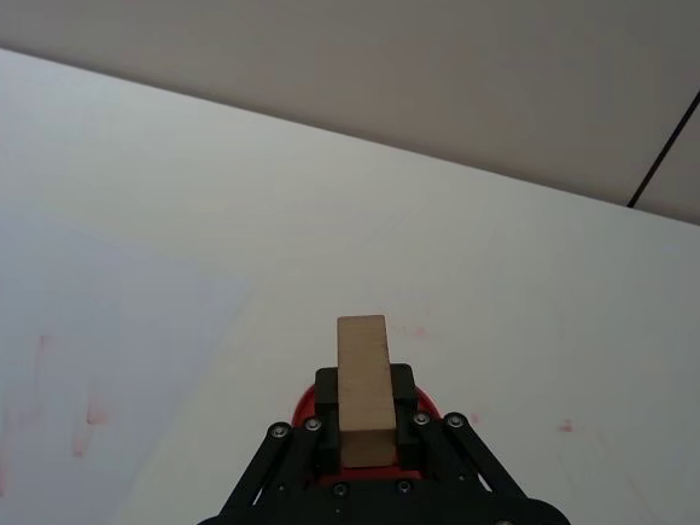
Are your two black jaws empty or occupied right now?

occupied

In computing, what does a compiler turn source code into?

machine code or other lower-level code

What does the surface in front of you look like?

plain white with reddish smudges

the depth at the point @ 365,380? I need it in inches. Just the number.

6.4

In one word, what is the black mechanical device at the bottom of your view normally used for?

gripping

